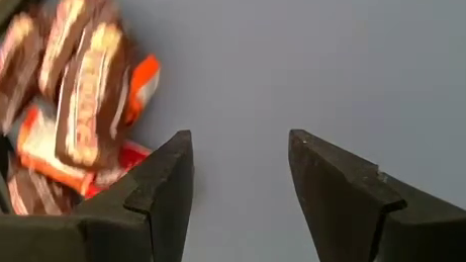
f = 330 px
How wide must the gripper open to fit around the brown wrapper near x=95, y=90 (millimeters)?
38 millimeters, roughly.

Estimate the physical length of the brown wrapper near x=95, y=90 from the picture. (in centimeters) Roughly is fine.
Looks like 9 centimeters.

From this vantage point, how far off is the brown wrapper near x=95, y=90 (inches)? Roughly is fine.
7 inches, roughly.

